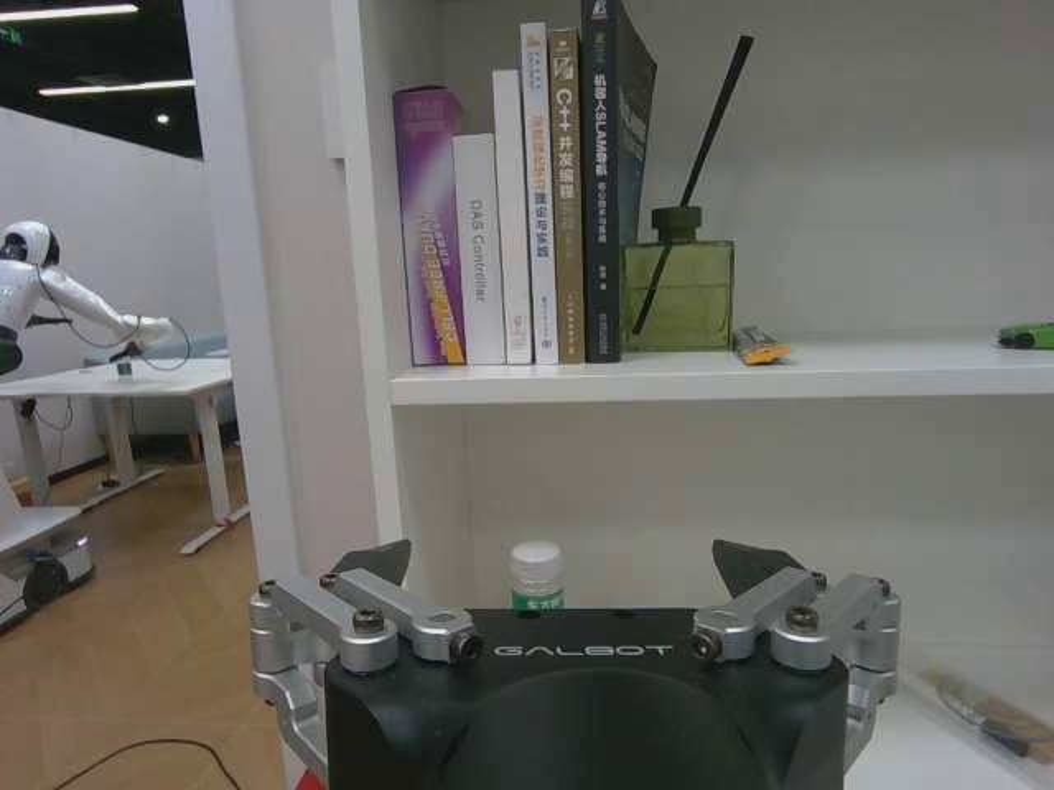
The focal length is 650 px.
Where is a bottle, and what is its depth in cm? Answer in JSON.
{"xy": [536, 563], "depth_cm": 49.2}
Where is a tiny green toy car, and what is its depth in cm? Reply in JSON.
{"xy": [1023, 336], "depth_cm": 47.3}
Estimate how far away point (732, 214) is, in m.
0.632
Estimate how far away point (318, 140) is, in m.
0.664
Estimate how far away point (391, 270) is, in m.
0.463
